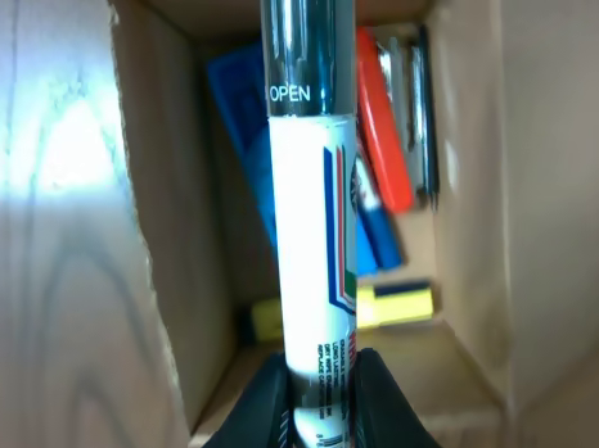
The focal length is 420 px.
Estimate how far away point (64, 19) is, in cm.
24.1
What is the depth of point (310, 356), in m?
0.078
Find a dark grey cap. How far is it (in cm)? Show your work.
Location: (307, 30)
Edge pixels: (265, 58), (355, 56)
Span in pixels = sqrt((355 - 265)^2 + (58 - 56)^2) = 90 px
Physical span ≈ 1.5 cm
Distance from the camera = focal length * physical span / span in pixels = 420 * 1.5 / 90 = 7.0 cm
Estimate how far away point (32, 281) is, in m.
0.266
